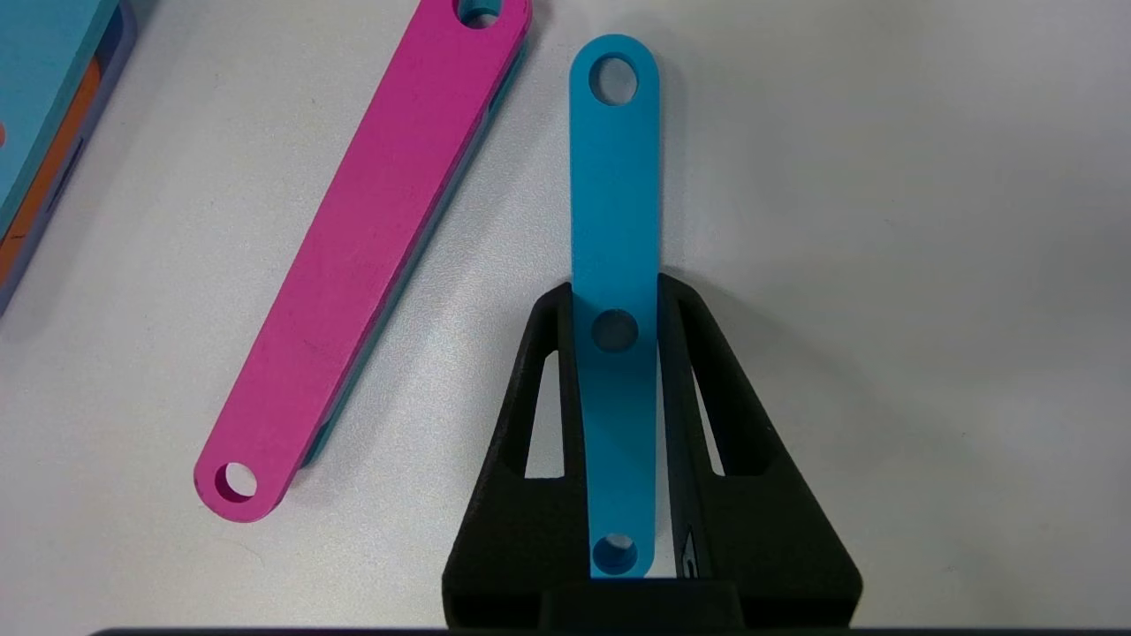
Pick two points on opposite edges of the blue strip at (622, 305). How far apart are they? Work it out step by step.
True size ≈ 1.8 cm
Endpoints: (573, 305), (656, 305)
Size in the image = 656 - 573 = 83 px
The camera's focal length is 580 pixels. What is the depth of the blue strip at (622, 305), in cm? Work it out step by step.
Depth = focal length * true size / size in the image = 580 * 1.8 / 83 = 12.6 cm
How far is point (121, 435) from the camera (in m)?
0.14
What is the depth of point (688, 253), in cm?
12.4
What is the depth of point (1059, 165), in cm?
11.9
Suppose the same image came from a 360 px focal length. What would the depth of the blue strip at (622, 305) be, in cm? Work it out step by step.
Depth = focal length * true size / size in the image = 360 * 1.8 / 83 = 7.8 cm
